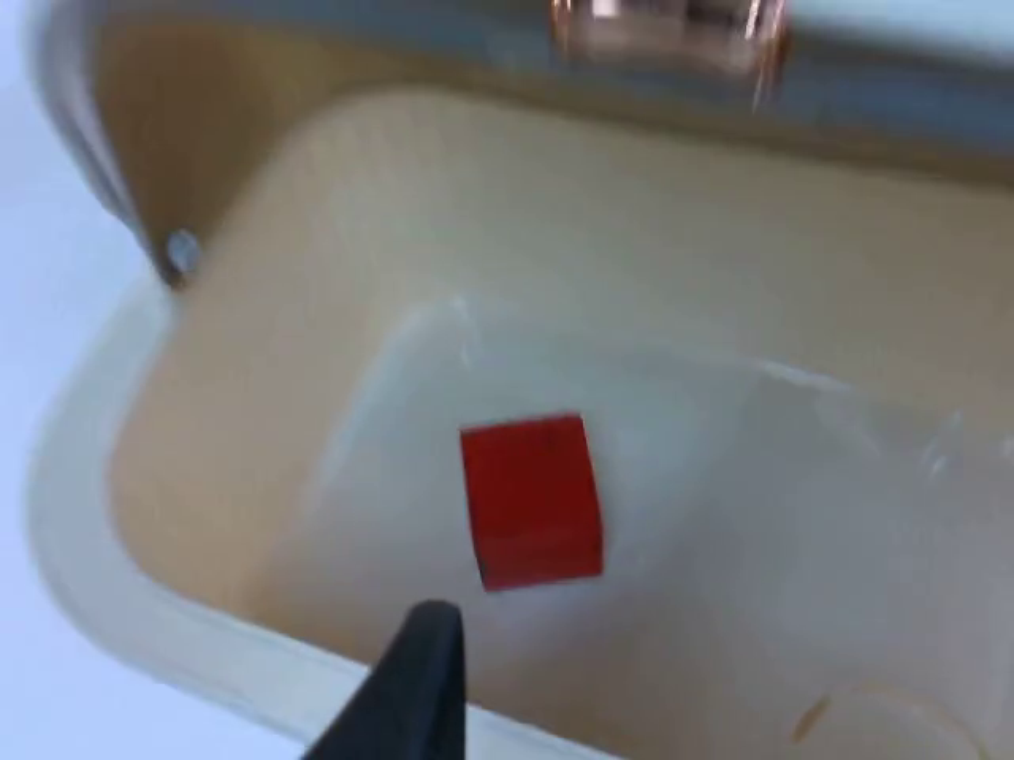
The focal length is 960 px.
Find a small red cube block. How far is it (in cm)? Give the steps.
Position in the image: (529, 478)
Edge pixels: (520, 421), (544, 582)
Apparent span = √((544 - 520)² + (582 - 421)²) = 163 px
Real span ≈ 6.6 cm
Distance from the camera = focal length · real span / apparent span = 960 · 6.6 / 163 = 38.9 cm
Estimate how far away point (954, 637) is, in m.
0.373
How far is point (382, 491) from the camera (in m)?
0.427
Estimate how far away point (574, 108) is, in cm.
35.8
